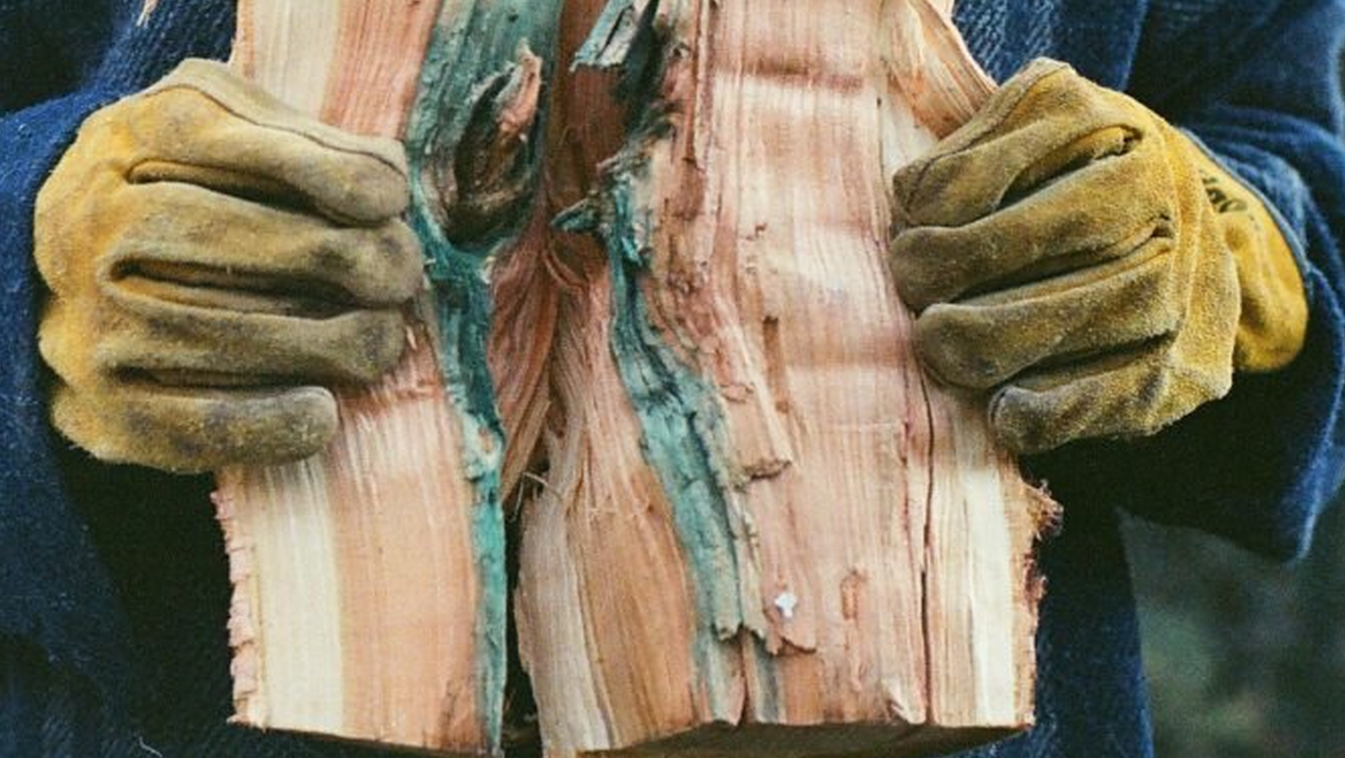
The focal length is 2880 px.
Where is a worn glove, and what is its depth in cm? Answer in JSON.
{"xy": [1086, 264], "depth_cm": 87.1}
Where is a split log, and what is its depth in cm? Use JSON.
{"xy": [766, 337], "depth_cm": 87.0}
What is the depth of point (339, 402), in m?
0.874
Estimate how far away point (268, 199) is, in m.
0.848
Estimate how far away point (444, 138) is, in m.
0.888
